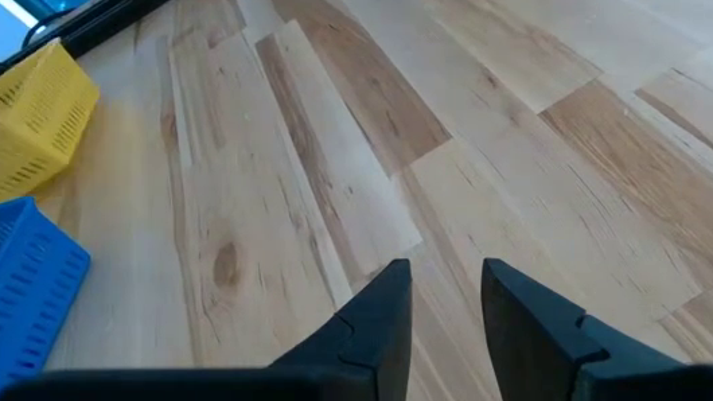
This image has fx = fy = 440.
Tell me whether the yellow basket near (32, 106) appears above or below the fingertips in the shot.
The yellow basket near (32, 106) appears above the fingertips in the shot.
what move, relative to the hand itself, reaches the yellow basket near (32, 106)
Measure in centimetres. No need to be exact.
32 cm to the left, 0 cm up and 27 cm forward in the gripper frame.
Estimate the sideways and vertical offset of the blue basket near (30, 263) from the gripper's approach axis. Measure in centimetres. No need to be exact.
To center the blue basket near (30, 263) on the tool axis, the gripper moves 24 cm to the left and 7 cm down.
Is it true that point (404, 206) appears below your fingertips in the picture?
No.
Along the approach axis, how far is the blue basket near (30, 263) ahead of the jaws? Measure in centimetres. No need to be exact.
Around 14 cm forward.
